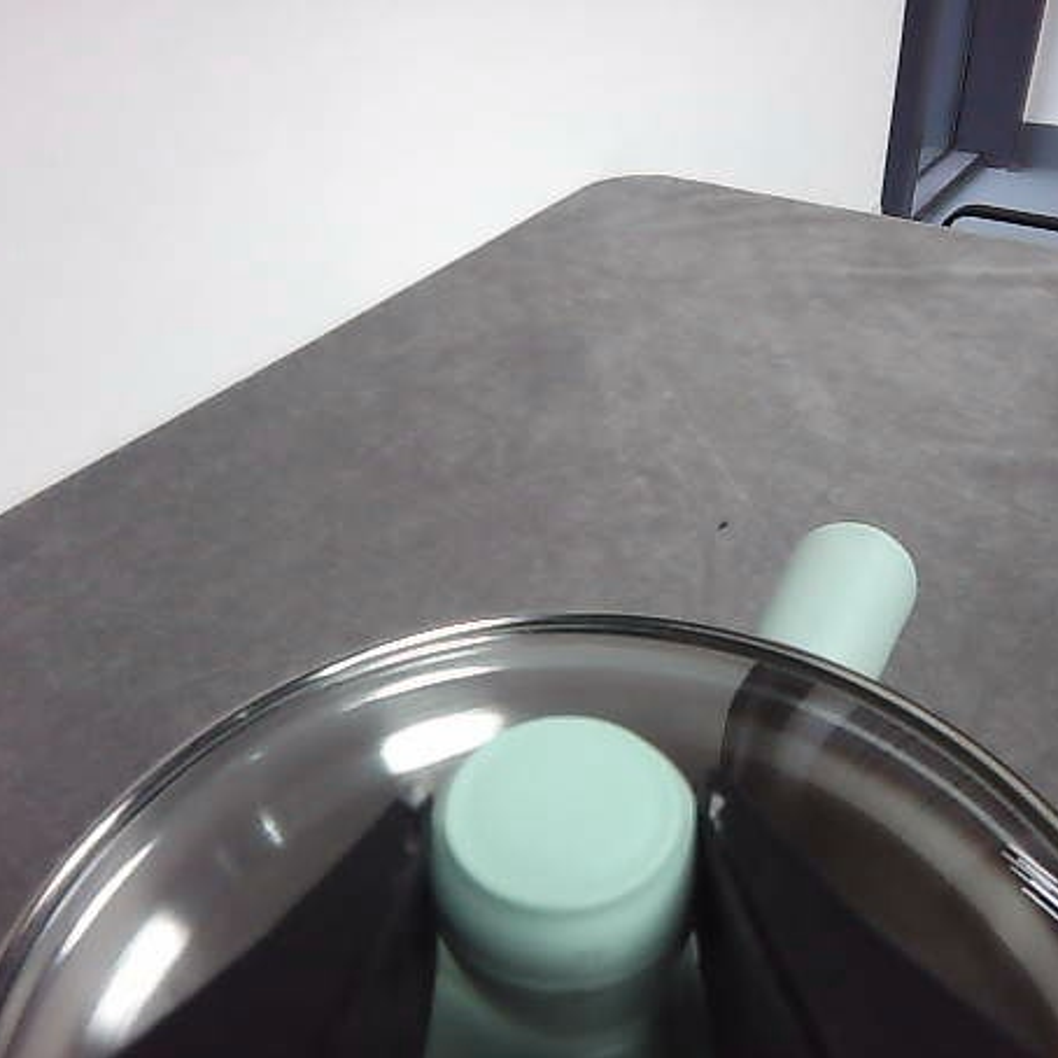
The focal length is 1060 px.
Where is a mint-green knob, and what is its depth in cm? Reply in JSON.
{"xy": [565, 816], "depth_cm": 11.4}
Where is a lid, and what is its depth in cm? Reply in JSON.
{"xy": [928, 837], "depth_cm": 17.9}
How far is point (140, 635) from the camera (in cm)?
42.2
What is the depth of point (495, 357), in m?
0.593
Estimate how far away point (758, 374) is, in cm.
57.1
